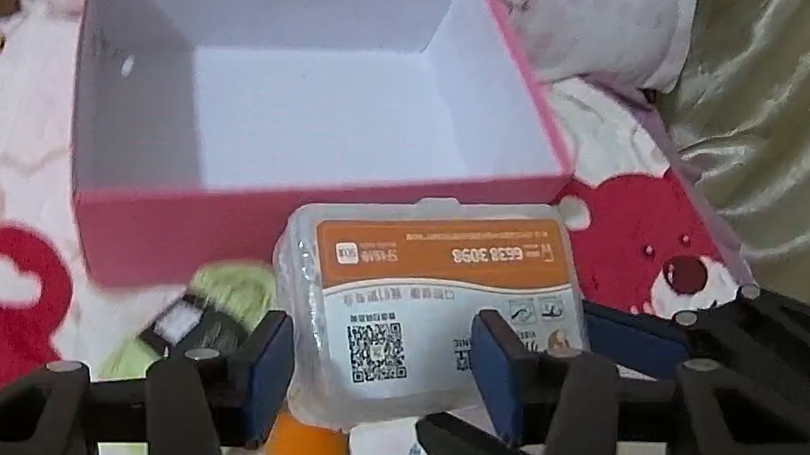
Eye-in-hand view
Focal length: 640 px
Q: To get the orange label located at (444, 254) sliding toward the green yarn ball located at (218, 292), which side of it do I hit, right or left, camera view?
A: right
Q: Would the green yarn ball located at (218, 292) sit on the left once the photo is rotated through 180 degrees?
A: no
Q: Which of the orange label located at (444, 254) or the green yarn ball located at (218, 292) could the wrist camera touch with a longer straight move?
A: the green yarn ball
